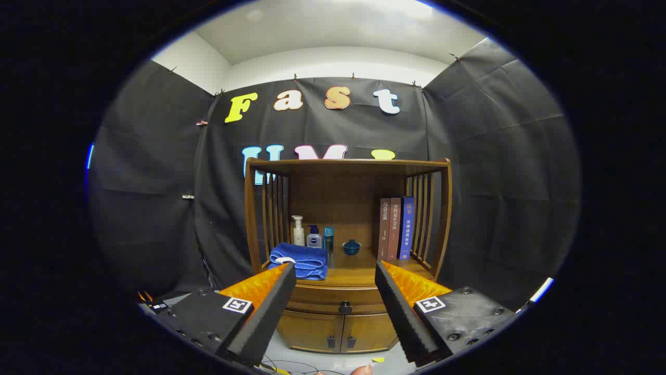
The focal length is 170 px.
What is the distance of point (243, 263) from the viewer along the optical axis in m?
1.090

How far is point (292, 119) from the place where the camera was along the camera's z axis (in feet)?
3.660

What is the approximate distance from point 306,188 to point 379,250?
17.12 inches

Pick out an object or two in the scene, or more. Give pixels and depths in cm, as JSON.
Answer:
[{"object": "countertop", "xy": [359, 271], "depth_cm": 50.0}]

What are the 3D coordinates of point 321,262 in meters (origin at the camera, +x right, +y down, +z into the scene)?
(-0.046, 0.228, 0.464)

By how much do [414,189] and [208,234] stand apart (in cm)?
143.3

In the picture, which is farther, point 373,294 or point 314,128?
point 314,128

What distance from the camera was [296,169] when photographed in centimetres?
52.3

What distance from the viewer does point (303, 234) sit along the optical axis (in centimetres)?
63.8

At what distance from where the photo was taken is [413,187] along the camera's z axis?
0.629 metres

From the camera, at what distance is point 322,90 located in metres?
1.123

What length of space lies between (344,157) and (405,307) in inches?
43.22

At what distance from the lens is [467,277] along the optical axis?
675 mm

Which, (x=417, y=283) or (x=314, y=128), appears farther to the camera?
(x=314, y=128)

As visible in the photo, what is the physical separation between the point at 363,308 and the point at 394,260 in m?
0.243

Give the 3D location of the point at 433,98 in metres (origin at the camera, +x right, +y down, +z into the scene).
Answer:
(0.815, -0.930, 1.035)

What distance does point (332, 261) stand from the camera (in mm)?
581

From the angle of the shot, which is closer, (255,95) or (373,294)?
(373,294)
